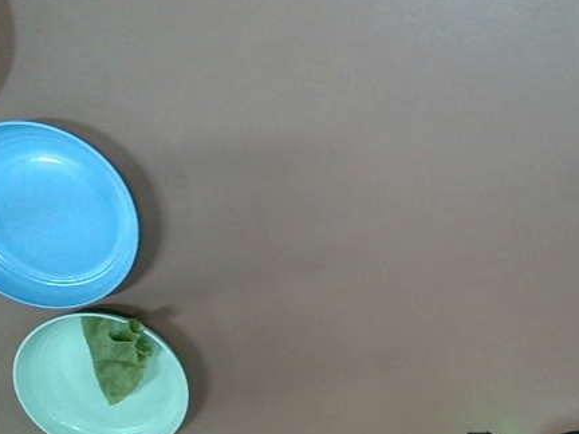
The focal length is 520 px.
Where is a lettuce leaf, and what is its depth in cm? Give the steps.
Position in the image: (119, 347)
Endpoints: (93, 362), (150, 345)
Size in pixels = √((150 - 93)² + (362 - 345)²) = 59 px
Actual size ≈ 7.0 cm
Distance from the camera = focal length × actual size / size in pixels = 520 × 7.0 / 59 = 61.7 cm
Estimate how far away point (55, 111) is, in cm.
50.4
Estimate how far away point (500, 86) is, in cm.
50.0
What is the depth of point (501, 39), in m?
0.484
